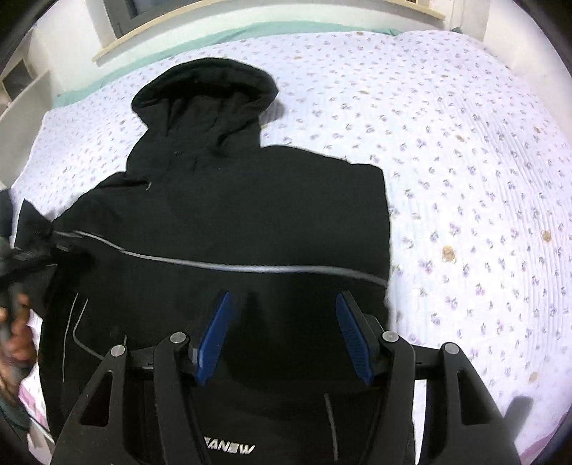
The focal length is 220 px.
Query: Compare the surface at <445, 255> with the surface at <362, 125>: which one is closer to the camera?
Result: surface at <445, 255>
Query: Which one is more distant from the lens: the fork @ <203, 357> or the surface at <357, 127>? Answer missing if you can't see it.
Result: missing
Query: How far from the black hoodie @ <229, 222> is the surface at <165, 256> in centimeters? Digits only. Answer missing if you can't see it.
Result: 8.3
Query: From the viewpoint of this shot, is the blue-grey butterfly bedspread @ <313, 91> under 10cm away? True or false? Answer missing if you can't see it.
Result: missing
